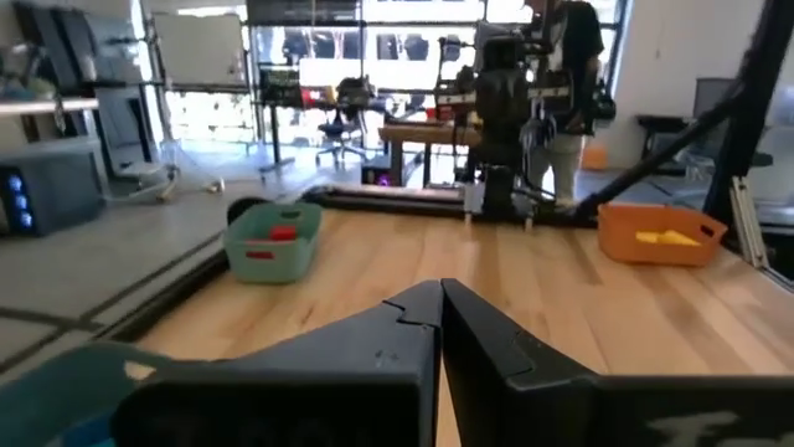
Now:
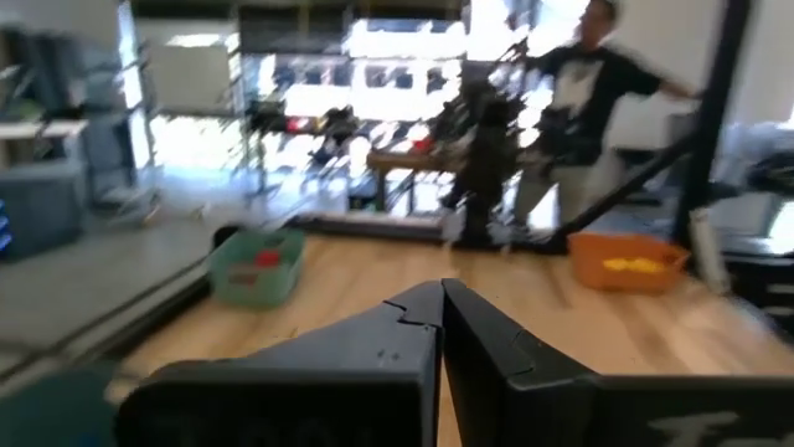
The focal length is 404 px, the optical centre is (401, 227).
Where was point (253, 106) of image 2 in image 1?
[265, 78]
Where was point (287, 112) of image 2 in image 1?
[301, 83]
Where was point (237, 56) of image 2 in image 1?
[247, 27]
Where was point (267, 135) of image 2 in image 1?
[279, 108]
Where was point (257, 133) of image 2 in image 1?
[270, 106]
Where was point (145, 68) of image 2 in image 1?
[155, 43]
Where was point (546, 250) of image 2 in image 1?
[572, 222]
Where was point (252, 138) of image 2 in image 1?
[265, 111]
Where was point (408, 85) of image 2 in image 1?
[423, 52]
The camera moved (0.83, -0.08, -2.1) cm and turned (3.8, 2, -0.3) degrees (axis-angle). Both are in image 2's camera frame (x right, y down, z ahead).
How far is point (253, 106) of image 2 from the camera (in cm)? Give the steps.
In image 1: (265, 78)
Lens distortion: small
Without the rotation = (265, 78) rotated by (-3.8, -2, 0.3) degrees = (253, 105)
Parallax in y = 105 − 106 = -1 px, too small to triangulate
Estimated depth ≈ 442.6 cm
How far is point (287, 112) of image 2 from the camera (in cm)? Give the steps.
In image 1: (301, 83)
Lens distortion: small
Without the rotation = (301, 83) rotated by (-3.8, -2, 0.3) degrees = (289, 111)
Parallax in x = 289 − 287 = 2 px, too small to triangulate
Estimated depth ≈ 447.6 cm
